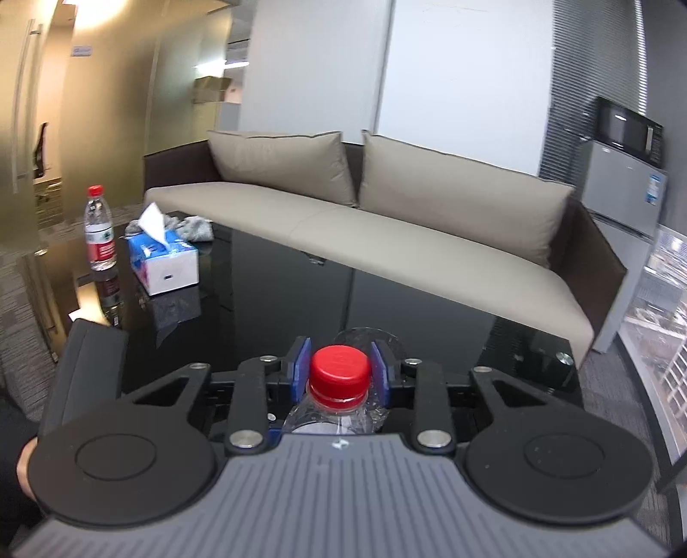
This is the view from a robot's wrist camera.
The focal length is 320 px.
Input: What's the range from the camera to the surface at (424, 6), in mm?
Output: about 1342 millimetres
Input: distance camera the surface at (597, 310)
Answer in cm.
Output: about 74 centimetres
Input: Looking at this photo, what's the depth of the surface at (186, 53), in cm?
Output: about 281 centimetres
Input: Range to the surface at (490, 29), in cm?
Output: about 124 centimetres
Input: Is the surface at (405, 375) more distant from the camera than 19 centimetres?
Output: no
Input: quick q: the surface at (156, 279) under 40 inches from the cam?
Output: yes
